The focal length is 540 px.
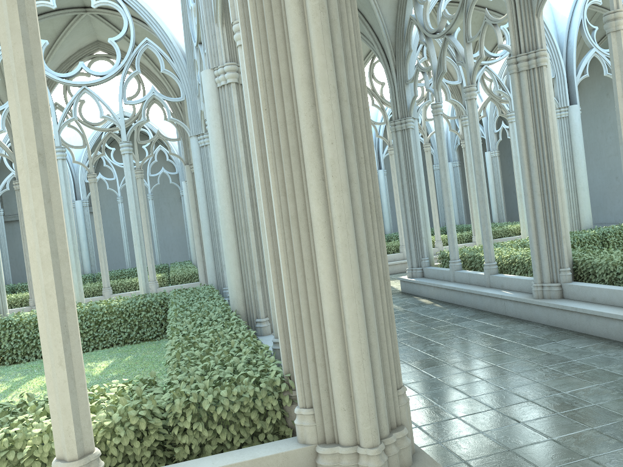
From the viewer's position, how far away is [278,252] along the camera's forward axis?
12.3 feet

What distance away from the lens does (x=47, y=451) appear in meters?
3.30

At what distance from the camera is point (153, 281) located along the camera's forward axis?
51.3 feet

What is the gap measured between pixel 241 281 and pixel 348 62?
13.7ft

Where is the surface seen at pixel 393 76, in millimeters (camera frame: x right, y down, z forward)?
(1917, -3643, 12545)

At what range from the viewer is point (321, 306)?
10.7 feet

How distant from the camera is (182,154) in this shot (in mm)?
20266

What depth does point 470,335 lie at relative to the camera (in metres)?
7.93

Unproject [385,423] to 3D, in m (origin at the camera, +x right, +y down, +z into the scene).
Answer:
(0.45, 1.16, 3.30)

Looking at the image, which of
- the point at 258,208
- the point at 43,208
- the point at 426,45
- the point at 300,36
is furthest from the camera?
the point at 426,45

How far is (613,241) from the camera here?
12896mm

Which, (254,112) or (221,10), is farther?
(221,10)

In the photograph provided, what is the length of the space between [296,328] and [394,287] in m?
10.8

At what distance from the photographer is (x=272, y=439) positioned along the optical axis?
12.0ft

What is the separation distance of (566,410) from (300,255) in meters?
3.13

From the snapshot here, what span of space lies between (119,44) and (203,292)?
881 centimetres

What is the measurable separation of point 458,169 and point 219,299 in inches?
805

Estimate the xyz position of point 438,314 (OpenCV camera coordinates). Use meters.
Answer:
(2.31, 1.47, 9.84)

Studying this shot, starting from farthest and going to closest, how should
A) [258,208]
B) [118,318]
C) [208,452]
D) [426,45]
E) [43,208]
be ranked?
[426,45]
[118,318]
[258,208]
[208,452]
[43,208]

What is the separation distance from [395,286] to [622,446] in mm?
10232

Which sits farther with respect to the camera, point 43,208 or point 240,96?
point 240,96

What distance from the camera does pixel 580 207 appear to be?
1372 centimetres

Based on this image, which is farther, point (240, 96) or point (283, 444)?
point (240, 96)
